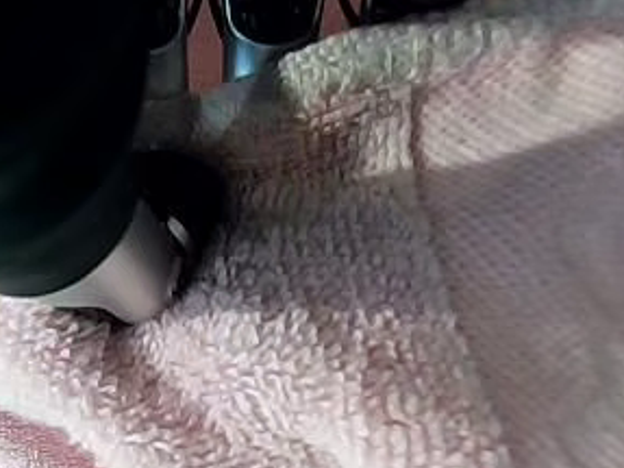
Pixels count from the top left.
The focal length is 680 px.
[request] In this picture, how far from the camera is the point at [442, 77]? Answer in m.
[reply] about 0.111 m
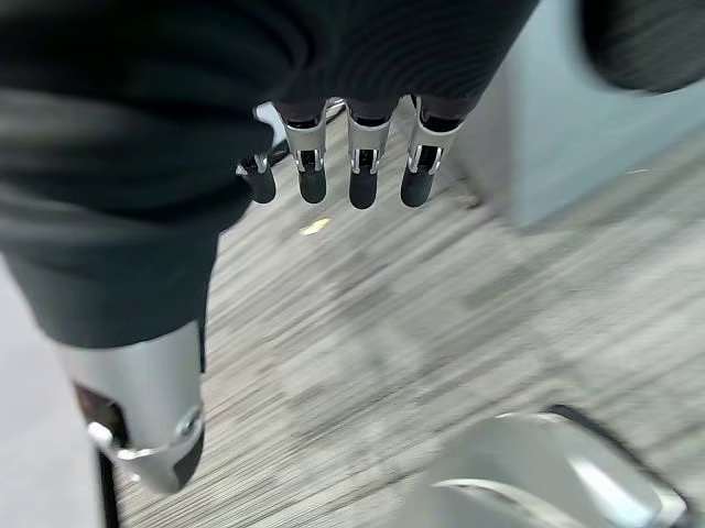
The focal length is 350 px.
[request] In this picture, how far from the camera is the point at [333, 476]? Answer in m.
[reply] about 0.657 m
